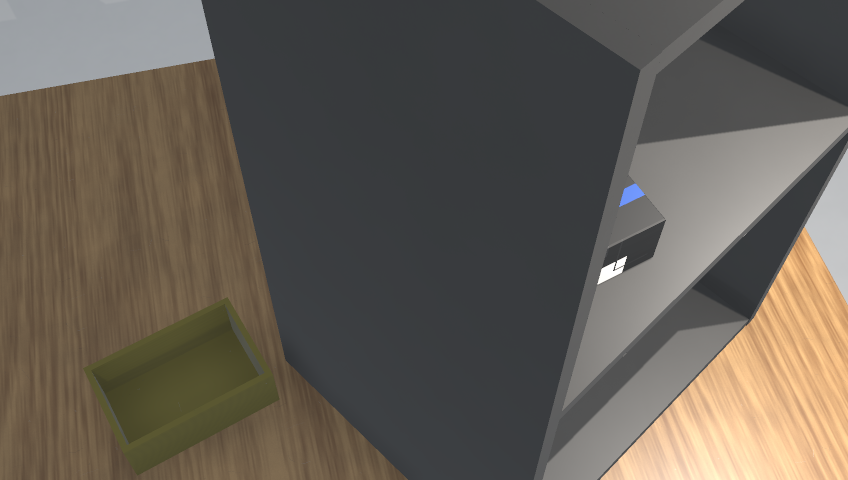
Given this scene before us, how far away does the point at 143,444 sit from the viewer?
2.375 feet

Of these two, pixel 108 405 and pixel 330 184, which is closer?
pixel 330 184

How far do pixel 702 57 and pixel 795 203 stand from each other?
0.443 feet

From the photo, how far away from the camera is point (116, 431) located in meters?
0.727

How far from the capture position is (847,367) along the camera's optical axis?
2.642ft

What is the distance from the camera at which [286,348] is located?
782 mm

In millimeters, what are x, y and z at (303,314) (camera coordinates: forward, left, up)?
(691, 81, -50)

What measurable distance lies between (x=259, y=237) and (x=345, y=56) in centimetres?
26.2

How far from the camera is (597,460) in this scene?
29.57 inches

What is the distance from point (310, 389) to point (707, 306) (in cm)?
32.3

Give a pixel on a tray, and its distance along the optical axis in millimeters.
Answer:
(182, 385), 790 millimeters

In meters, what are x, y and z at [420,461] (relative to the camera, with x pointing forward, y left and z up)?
(0.699, 0.002, -0.151)

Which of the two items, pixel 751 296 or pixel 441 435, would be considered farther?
pixel 751 296

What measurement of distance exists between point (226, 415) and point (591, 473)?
0.890 ft

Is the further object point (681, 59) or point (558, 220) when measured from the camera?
point (681, 59)

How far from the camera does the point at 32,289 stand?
841mm

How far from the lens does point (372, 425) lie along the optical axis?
0.734m

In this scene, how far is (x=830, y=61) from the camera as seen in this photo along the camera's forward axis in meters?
0.604
